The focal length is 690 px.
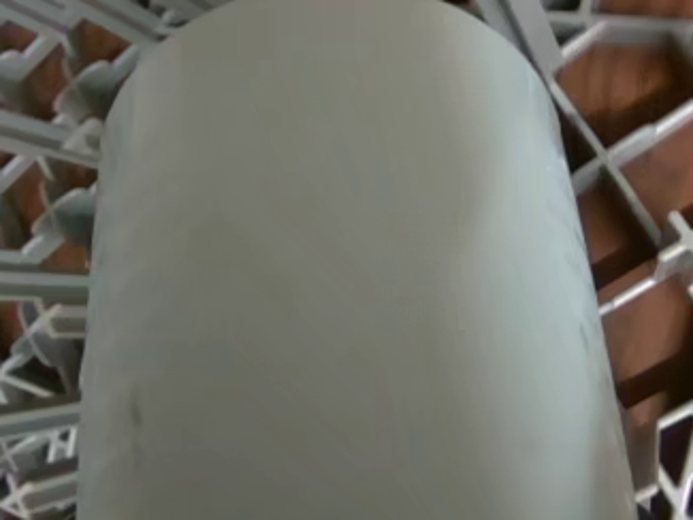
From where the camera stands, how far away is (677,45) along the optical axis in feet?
0.67

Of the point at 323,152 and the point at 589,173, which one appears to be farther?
the point at 589,173

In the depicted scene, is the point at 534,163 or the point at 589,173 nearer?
the point at 534,163

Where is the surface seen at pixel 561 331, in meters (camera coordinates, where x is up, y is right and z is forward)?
(-0.008, 0.025, 0.080)

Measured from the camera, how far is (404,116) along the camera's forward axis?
0.262ft

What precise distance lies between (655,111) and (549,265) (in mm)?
150

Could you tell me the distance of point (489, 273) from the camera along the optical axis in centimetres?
7.6

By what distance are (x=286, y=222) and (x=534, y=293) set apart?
0.097ft

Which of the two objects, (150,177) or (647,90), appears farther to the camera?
(647,90)

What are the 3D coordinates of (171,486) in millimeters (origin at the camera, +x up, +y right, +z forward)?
(-22, -17, 66)

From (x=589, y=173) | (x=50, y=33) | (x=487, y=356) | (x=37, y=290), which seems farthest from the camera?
(x=50, y=33)

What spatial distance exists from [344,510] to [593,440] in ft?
0.10

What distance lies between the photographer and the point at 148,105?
0.09 meters

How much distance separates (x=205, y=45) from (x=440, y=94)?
29 millimetres

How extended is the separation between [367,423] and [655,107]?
0.18 meters

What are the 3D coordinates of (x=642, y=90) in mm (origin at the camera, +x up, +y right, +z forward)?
(51, 90, 211)

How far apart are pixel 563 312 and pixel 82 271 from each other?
0.841 feet

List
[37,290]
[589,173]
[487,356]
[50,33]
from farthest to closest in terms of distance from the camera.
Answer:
[50,33], [37,290], [589,173], [487,356]

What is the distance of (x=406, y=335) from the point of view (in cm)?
7.0

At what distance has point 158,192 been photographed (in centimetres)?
7.9

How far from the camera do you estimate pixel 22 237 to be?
0.31 meters

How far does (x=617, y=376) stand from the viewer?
0.21 metres

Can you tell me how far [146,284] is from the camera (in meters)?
0.08
